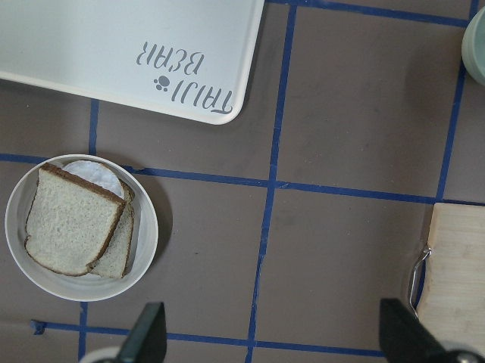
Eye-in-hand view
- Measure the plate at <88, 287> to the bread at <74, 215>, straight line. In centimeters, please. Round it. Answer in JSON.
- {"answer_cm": 12}
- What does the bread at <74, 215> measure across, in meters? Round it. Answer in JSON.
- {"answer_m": 0.11}
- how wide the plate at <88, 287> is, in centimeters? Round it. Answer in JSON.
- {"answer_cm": 20}
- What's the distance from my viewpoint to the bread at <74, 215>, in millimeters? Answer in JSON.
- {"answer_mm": 441}
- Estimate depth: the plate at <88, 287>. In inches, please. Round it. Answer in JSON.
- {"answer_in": 19}
